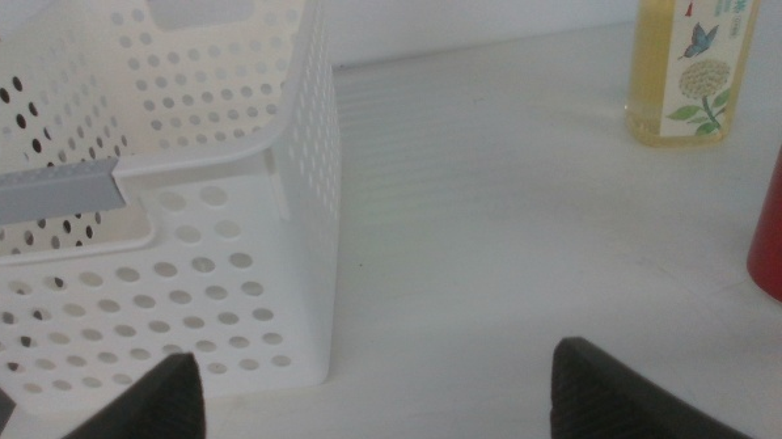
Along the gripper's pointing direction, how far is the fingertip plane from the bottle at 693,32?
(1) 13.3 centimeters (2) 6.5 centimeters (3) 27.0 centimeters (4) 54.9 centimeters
3
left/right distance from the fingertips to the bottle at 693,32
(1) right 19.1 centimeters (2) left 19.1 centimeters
1
